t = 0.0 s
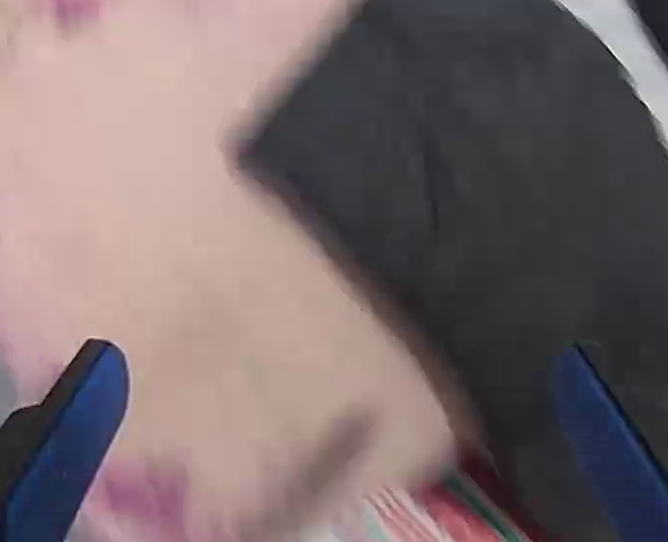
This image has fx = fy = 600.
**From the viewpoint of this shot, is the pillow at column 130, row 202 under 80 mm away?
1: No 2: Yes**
1

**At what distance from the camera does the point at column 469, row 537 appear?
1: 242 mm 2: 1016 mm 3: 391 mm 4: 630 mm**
1

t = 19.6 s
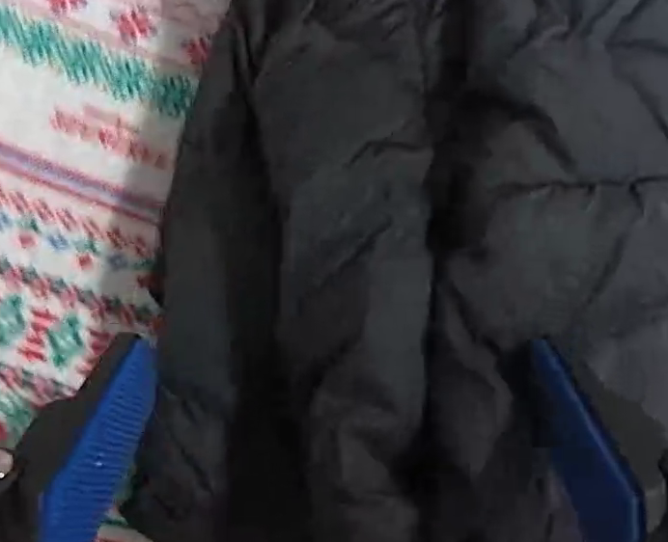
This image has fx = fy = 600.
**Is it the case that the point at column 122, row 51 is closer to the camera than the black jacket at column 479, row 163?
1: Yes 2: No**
2

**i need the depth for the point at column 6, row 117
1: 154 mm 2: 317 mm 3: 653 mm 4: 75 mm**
1

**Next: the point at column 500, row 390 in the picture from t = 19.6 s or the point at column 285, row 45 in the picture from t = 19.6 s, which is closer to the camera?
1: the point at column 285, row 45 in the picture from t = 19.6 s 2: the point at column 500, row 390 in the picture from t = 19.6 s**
2

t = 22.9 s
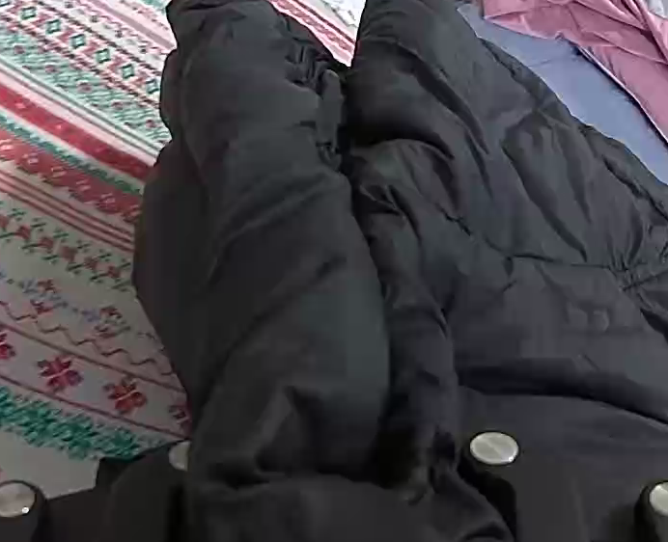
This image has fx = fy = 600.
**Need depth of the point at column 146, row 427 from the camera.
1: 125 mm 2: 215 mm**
2

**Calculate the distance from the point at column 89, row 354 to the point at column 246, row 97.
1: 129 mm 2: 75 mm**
1

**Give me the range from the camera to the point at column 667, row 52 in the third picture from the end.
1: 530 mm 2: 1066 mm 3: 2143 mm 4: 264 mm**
1

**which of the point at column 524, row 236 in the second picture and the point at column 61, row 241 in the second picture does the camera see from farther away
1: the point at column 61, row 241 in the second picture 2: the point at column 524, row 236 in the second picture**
1

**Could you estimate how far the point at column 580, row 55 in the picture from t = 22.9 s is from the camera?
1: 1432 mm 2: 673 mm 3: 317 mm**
2

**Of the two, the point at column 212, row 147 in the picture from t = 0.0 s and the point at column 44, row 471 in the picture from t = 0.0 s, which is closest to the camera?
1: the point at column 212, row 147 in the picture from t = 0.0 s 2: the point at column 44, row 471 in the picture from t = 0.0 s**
2

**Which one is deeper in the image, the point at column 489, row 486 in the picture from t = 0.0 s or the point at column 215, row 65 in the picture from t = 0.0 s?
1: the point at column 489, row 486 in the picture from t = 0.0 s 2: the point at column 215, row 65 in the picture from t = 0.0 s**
1

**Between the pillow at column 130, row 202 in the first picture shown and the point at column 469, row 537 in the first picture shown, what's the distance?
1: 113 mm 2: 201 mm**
2

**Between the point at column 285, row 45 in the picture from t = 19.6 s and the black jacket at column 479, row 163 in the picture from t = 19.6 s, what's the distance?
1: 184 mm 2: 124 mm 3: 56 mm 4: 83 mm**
3

